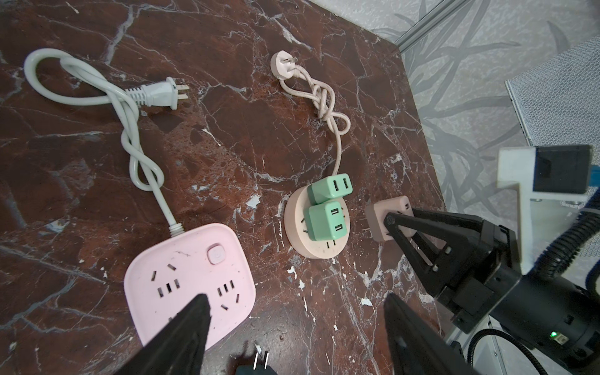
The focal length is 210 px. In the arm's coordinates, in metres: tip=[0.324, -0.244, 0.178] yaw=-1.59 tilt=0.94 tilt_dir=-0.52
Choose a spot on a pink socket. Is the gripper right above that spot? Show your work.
Pink socket: pixel (182, 275)
Going straight down, the gripper lands at: (216, 284)
Offset right in the image ≈ -0.031 m
Offset up in the image ≈ 0.008 m
Image right, in the arm's axes = (cos(yaw), sin(yaw)) = (cos(-1.59), sin(-1.59)) = (-0.019, -1.000)
Image up, in the arm's axes = (-sin(yaw), cos(yaw)) = (1.000, -0.019)
Move = offset right × image right + offset up × image up = -0.031 × (-0.019, -1.000) + 0.008 × (1.000, -0.019) = (0.009, 0.031) m
New position = tip + move = (0.324, -0.244) + (0.009, 0.031) = (0.333, -0.213) m
Distance to move = √(0.009² + 0.031²) = 0.032 m
Lined up (within 0.02 m)? 0.032 ≥ 0.02, so no
